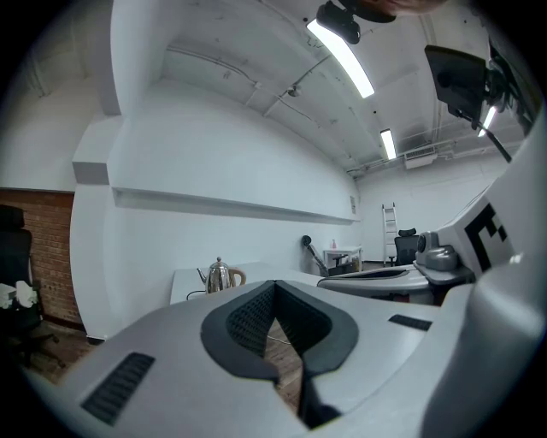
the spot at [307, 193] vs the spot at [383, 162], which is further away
The spot at [383, 162]

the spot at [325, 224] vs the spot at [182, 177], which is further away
The spot at [325, 224]

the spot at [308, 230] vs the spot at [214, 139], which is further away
The spot at [308, 230]

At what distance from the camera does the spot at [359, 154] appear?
Approx. 10.0 feet

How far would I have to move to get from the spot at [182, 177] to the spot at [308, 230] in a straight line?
Approx. 6.9 feet

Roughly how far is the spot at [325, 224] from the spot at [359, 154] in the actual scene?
Approx. 7.8 feet

